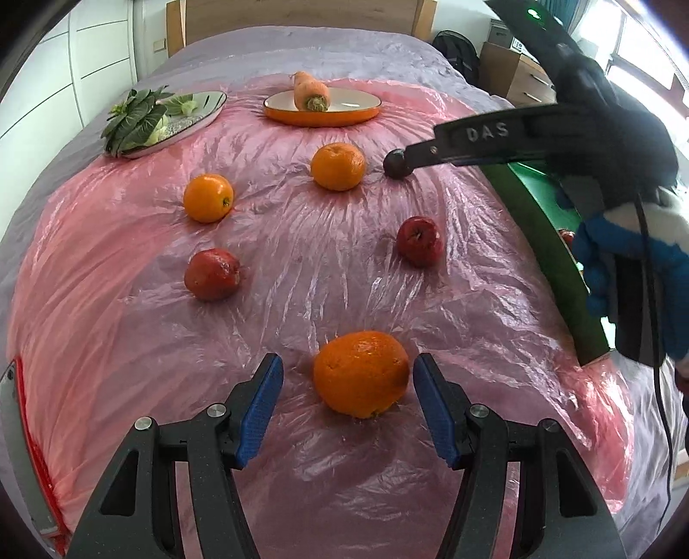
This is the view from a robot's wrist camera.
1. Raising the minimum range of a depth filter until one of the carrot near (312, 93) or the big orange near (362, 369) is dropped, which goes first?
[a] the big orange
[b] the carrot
[a]
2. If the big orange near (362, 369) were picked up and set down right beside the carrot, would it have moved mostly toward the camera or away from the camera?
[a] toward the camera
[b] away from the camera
[b]
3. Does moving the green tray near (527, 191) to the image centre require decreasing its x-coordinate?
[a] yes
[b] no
[a]
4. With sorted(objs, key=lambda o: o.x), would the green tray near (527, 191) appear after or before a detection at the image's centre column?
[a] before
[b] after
[b]
